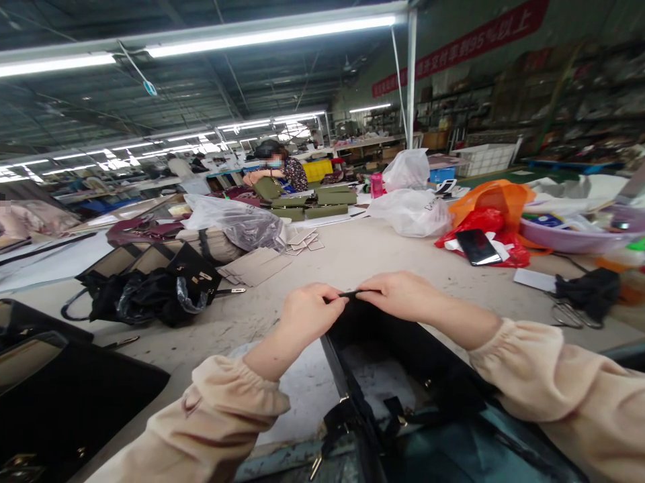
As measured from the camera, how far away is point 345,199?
1.274 metres

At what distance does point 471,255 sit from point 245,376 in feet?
2.253

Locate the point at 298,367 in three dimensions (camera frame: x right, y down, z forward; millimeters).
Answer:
(-49, 346, 418)

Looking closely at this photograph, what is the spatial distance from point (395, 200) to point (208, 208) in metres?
0.734

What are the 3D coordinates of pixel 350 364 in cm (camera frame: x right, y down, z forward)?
(5.7, 32.9, 40.6)

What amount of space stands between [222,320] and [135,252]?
43.8cm

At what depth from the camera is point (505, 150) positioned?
134.58 inches

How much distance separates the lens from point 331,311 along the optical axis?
0.862 ft

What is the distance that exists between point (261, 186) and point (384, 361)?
157.8 centimetres

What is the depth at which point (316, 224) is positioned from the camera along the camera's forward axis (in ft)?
3.693

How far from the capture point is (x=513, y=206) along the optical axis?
618 mm

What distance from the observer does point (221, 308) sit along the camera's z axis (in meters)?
0.624

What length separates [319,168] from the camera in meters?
5.065

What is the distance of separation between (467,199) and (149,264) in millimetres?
1024

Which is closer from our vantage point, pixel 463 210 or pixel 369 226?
pixel 463 210

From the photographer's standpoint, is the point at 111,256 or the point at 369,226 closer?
the point at 111,256

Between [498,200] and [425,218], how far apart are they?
325 mm

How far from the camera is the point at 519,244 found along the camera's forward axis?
610mm

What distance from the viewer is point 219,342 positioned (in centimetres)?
51.1

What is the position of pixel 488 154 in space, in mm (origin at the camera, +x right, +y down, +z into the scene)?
(2638, -1833, 3293)
